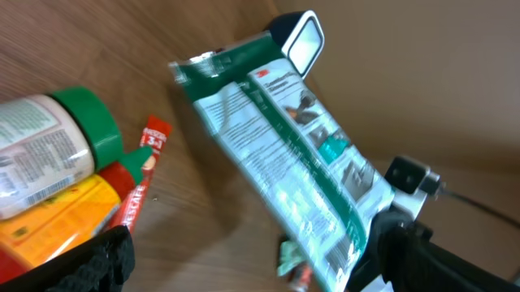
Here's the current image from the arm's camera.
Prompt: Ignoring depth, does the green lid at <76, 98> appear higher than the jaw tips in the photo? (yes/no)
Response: Yes.

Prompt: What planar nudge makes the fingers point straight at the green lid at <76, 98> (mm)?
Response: For a straight-on approach to the green lid at <76, 98>, shift the end effector 129 mm to the left and 22 mm up.

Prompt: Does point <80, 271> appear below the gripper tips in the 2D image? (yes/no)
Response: Yes.

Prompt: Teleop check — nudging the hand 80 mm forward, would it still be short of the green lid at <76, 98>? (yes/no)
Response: Yes.

